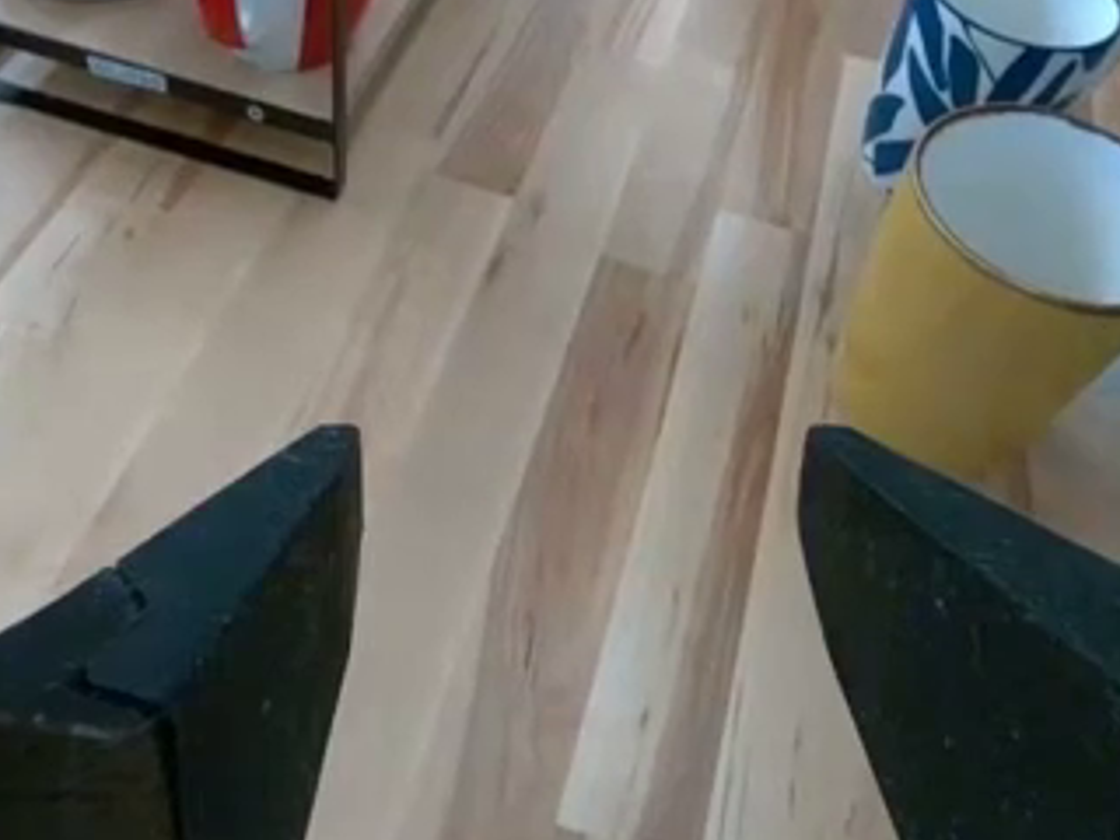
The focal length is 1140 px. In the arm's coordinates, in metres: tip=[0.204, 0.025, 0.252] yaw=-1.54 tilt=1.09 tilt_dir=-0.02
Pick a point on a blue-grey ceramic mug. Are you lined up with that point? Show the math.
Blue-grey ceramic mug: at (1020, 26)
Spot straight below the gripper: below the image
Gap right in the image ≈ 0.228 m
Gap up in the image ≈ 0.342 m
Image right, in the arm's axes = (cos(yaw), sin(yaw)) = (cos(-1.54), sin(-1.54)) = (0.031, -1.000)
Image up, in the arm's axes = (-sin(yaw), cos(yaw)) = (1.000, 0.031)
Move = gap right × image right + gap up × image up = 0.228 × (0.031, -1.000) + 0.342 × (1.000, 0.031) = (0.349, -0.217) m
New position = tip + move = (0.204, 0.025) + (0.349, -0.217) = (0.553, -0.192) m
Length of the move = √(0.349² + (-0.217)²) = 0.411 m
Lined up (within 0.02 m)? 0.411 ≥ 0.02, so no
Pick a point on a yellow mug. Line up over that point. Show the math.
Yellow mug: at (1065, 236)
Spot straight below the gripper: below the image
Gap right in the image ≈ 0.203 m
Gap up in the image ≈ 0.216 m
Image right, in the arm's axes = (cos(yaw), sin(yaw)) = (cos(-1.54), sin(-1.54)) = (0.031, -1.000)
Image up, in the arm's axes = (-sin(yaw), cos(yaw)) = (1.000, 0.031)
Move = gap right × image right + gap up × image up = 0.203 × (0.031, -1.000) + 0.216 × (1.000, 0.031) = (0.222, -0.196) m
New position = tip + move = (0.204, 0.025) + (0.222, -0.196) = (0.426, -0.171) m
Length of the move = √(0.222² + (-0.196)²) = 0.296 m
Already lined up (within 0.02 m)? 0.296 ≥ 0.02, so no
